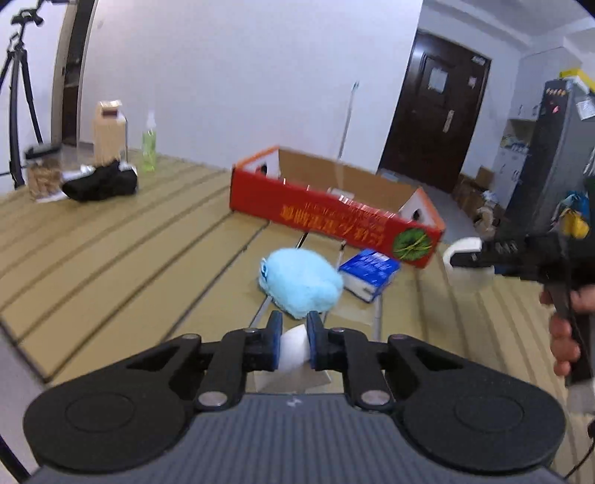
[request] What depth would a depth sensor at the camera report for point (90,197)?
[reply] 37.2 cm
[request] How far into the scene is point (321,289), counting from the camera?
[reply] 26.8 cm
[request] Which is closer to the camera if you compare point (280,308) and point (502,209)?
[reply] Point (280,308)
